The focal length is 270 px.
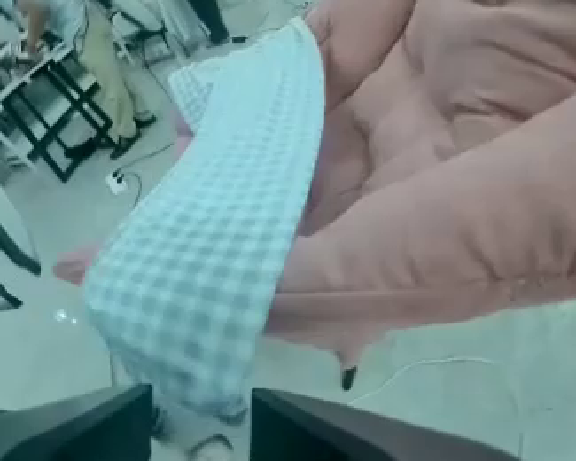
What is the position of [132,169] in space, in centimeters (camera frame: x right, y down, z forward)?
(-91.6, -39.7, 141.8)

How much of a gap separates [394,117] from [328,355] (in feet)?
2.04

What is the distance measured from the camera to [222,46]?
7.439ft

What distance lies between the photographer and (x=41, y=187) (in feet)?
5.00

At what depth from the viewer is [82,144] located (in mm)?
1563

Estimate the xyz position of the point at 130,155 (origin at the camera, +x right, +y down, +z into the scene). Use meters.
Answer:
(-0.987, -0.520, 1.506)

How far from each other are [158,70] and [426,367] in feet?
9.95

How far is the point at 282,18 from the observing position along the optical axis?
2.45 m

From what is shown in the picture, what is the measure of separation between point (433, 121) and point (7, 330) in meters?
1.84

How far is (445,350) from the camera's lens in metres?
0.73

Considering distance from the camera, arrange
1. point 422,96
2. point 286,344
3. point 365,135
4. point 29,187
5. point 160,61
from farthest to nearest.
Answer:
point 160,61 → point 29,187 → point 286,344 → point 365,135 → point 422,96

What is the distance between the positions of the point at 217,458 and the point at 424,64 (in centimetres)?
97.7

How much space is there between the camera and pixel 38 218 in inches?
51.72

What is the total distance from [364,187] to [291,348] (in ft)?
1.83

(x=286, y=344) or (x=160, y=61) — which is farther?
(x=160, y=61)

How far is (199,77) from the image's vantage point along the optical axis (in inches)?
22.41

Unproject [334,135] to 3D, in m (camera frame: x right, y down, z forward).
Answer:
(0.095, -0.186, 0.540)

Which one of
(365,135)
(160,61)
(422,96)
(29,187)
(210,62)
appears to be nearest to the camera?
(422,96)

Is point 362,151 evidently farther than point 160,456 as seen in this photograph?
No

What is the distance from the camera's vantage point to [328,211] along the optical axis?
463 millimetres

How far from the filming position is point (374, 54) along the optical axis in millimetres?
464

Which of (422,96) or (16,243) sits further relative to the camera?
(422,96)

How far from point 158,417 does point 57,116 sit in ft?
8.92
